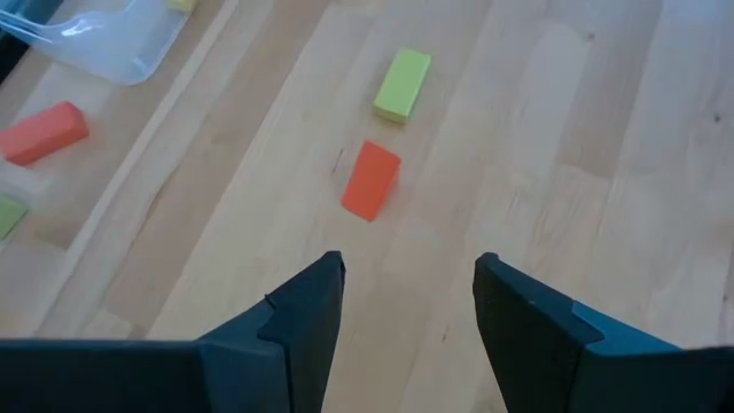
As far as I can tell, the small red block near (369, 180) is 0.286 meters from the camera.
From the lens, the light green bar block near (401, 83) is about 0.313 meters away.
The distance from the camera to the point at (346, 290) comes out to 0.278 meters.
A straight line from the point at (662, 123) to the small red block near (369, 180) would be 0.254 meters long.
